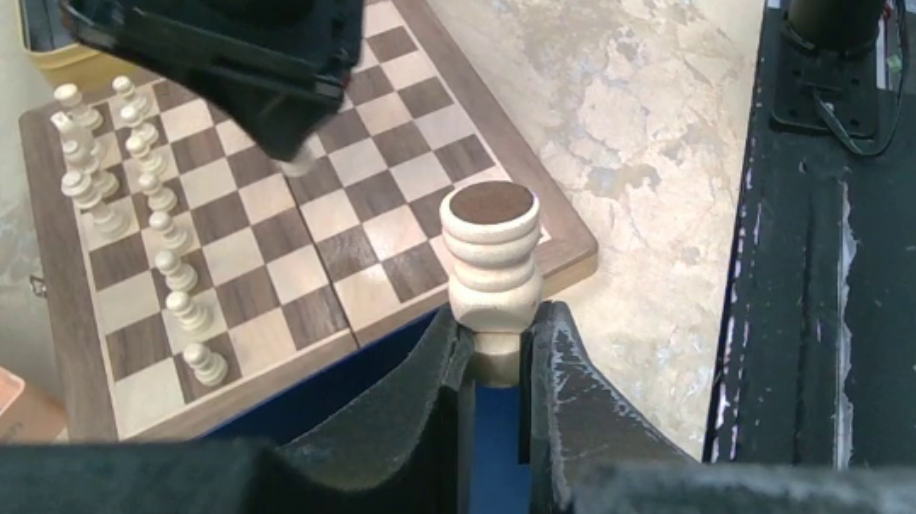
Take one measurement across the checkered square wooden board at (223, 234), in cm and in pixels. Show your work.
Physical size ≈ 28.4 cm
Endpoints: (48, 295), (516, 132)
Apparent size = √((516 − 48)² + (295 − 132)²) = 496 px
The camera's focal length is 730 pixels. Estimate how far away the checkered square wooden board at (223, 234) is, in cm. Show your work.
Depth = focal length × physical size / apparent size = 730 × 28.4 / 496 = 41.8 cm
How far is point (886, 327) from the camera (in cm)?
40.3
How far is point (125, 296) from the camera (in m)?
0.40
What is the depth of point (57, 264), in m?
0.42
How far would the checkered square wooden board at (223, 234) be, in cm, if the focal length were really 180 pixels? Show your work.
Depth = focal length × physical size / apparent size = 180 × 28.4 / 496 = 10.3 cm
